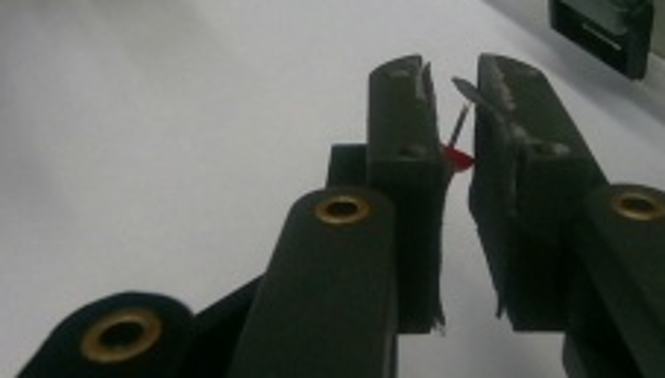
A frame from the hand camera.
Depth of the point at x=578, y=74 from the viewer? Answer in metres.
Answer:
0.151
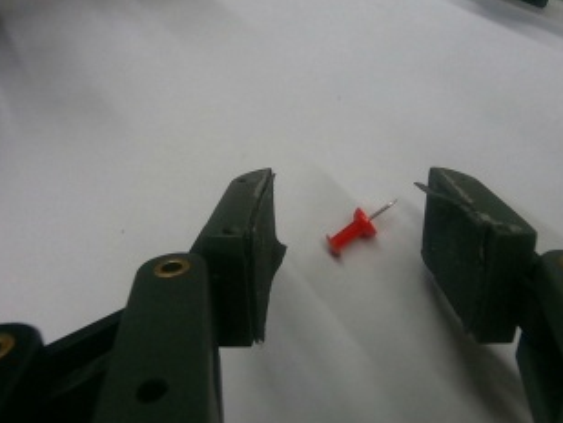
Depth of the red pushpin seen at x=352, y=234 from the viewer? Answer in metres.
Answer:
0.108
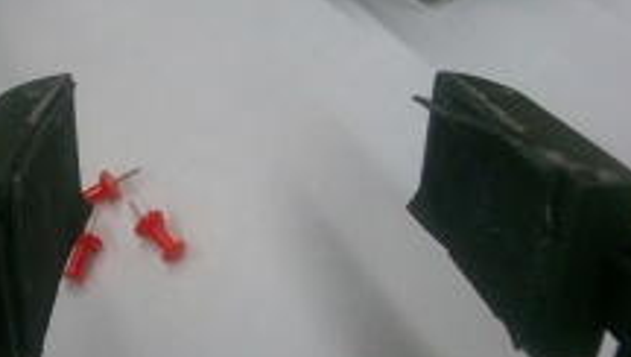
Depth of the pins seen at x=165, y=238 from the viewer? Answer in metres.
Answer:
0.167
